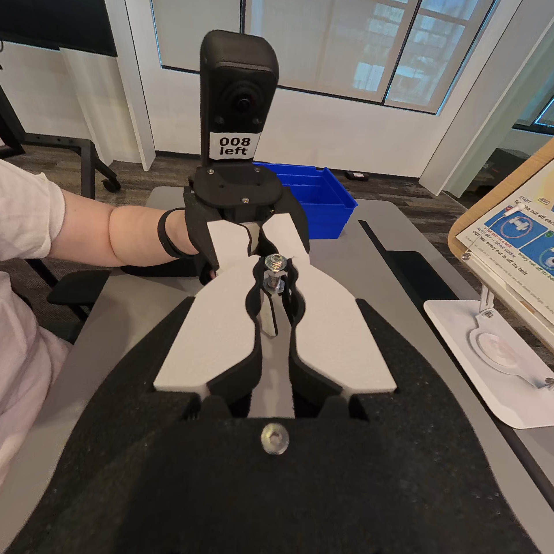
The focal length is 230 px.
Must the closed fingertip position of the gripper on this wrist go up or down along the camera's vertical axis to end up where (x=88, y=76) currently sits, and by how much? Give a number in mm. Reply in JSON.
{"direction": "up", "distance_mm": 1604}

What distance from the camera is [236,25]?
2006 millimetres

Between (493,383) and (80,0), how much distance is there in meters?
1.843

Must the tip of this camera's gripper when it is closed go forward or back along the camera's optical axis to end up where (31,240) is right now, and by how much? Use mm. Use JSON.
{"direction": "forward", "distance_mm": 149}

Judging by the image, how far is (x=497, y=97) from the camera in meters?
2.300

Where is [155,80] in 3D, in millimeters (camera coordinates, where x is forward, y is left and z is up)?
(2128, 1113, 1795)

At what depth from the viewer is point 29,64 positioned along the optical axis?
1.887 meters

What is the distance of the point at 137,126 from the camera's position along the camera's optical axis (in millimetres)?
2029

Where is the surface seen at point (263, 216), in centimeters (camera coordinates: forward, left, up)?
(19.7, 1.1, 5.1)

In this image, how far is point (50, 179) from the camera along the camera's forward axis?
1915 mm

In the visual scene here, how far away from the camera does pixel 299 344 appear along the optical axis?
0.244 feet

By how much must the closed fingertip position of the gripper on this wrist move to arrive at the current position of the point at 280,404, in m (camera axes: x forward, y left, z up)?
(0.162, -0.005, -0.178)

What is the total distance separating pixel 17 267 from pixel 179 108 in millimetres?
1965

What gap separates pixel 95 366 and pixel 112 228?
0.637ft

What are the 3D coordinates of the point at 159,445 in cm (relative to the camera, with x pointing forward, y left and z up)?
(4.7, 2.4, -3.4)

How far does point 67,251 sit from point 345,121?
119.27 inches

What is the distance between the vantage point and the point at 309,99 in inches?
94.85

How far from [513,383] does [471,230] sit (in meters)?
0.253

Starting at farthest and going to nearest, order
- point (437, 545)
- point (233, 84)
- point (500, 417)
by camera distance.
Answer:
point (500, 417) > point (233, 84) > point (437, 545)

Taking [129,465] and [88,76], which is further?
[88,76]

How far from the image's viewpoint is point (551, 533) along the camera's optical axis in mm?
252

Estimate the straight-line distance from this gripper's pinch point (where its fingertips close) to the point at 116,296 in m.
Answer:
0.363

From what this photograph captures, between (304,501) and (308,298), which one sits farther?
(308,298)

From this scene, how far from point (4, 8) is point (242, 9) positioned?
1750mm

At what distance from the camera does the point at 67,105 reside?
2097 mm

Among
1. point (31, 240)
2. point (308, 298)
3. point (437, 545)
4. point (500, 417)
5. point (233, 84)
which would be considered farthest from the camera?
point (500, 417)

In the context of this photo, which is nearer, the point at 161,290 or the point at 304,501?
the point at 304,501
